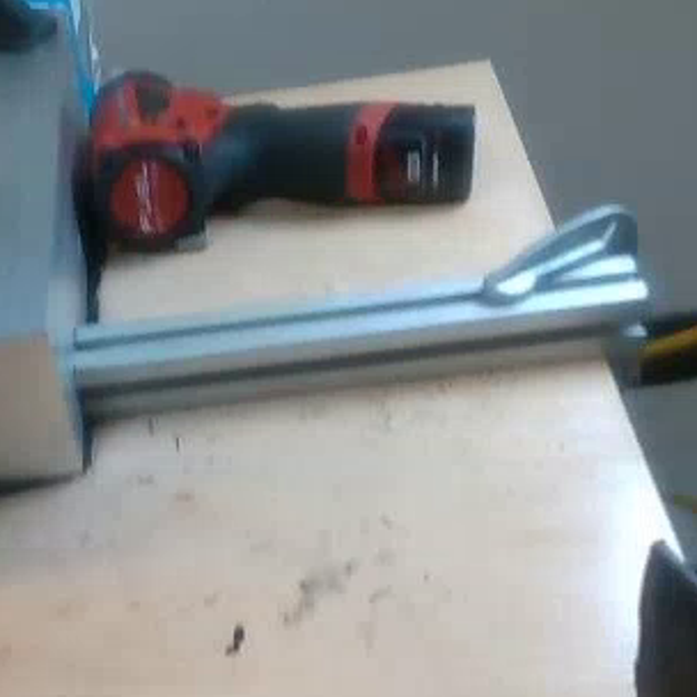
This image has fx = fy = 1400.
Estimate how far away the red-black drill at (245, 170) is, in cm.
68.3
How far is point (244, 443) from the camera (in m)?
0.58
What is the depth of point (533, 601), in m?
0.50
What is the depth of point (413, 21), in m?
1.28
